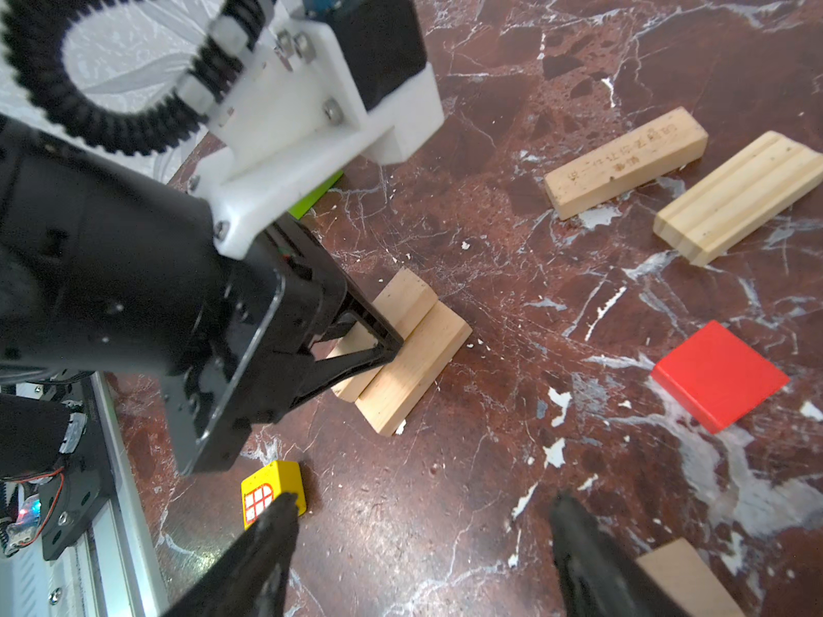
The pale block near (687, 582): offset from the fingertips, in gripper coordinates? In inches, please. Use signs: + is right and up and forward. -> (3.7, -1.8, 0.2)
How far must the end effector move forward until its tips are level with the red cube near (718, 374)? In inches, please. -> 1.9
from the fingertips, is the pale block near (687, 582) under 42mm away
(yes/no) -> no
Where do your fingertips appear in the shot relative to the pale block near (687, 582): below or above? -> above
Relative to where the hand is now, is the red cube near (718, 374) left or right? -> right
